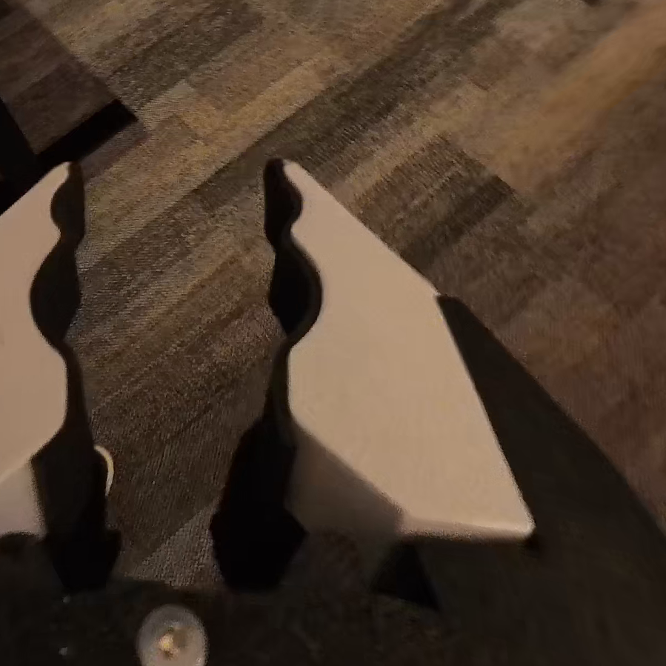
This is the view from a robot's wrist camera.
### Using depth, how far is the surface at (199,373) from the surface at (401,448)?
Around 1091mm

### Using depth, how far is the surface at (55,518) from the surface at (53,228)?
Around 51mm

### Using depth, how far is the surface at (212,625) from the surface at (604,150)?
Around 1477mm

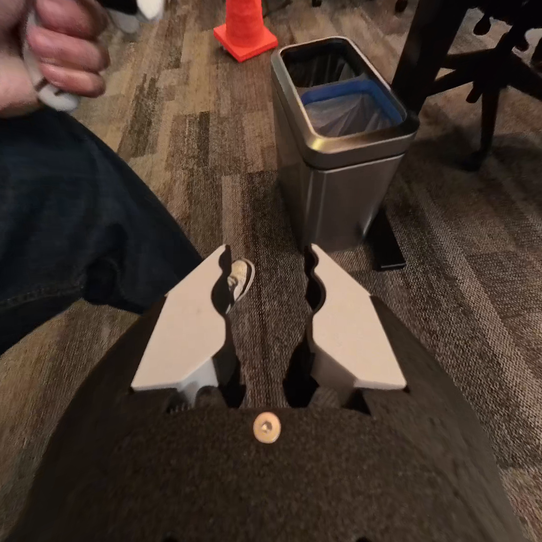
### Using depth, how far is the surface at (537,231) from the surface at (73,401)?
Around 1112mm

### Using depth, how far is the surface at (423,367) from the surface at (72,379)?
Around 869mm

### Using depth, how far is the surface at (337,18) from the surface at (386,323)?
Around 2288mm

